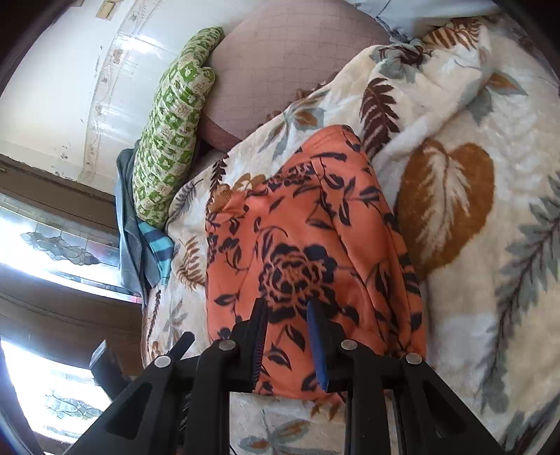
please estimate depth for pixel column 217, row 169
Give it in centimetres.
46.1 cm
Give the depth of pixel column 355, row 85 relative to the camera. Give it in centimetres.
23.8 cm
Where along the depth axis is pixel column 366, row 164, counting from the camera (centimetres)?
16.7 cm
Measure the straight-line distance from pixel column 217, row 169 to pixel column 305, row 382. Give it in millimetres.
463 mm
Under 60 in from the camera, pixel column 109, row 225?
yes
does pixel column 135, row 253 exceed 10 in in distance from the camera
yes
